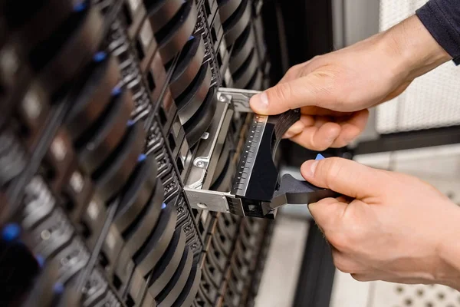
ok so the spot at x=31, y=160 and the metal bracket seen at x=213, y=153, which one is further away from the camera in this shot Answer: The metal bracket seen at x=213, y=153.
Report the depth value at the spot at x=337, y=127. Answer: Approximately 77.3 cm.
How far apart, point to point, are the black plastic handle seen at x=299, y=193 and the metal bracket seen at x=213, y=153? Answer: Approximately 8.2 cm.
Tell me the distance from the viewpoint to the black plastic handle seen at x=299, y=193. Answer: Approximately 63.1 cm.
Does the spot at x=451, y=226 lie farther from the camera than the spot at x=8, y=185? Yes or no? Answer: Yes.
Estimate the distance that separates the spot at x=31, y=160 and the spot at x=451, y=226. Answer: Approximately 35.9 cm.
